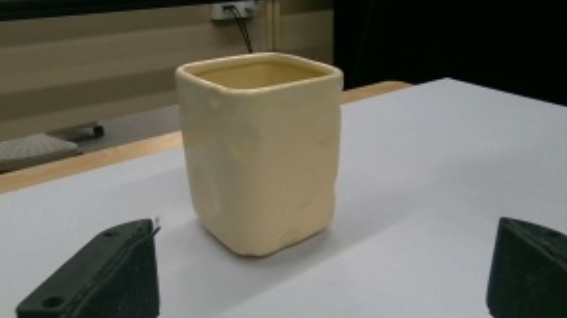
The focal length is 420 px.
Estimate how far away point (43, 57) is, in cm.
120.1
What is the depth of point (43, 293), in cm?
6.6
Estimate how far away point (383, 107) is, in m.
0.535
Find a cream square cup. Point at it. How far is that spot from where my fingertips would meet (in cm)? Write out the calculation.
Where the fingertips would meet: pixel (314, 245), depth: about 11.4 cm
Cream square cup: pixel (259, 99), depth: about 21.2 cm
Forward = object depth - fingertip depth = 21.2 - 11.4 = 9.8 cm
Right of the fingertips: about -1.9 cm
Down from the fingertips: about -6.7 cm
Straight-line distance = sqrt(forward^2 + right^2 + down^2) = sqrt(9.8^2 + (-1.9)^2 + (-6.7)^2) = 12.0 cm
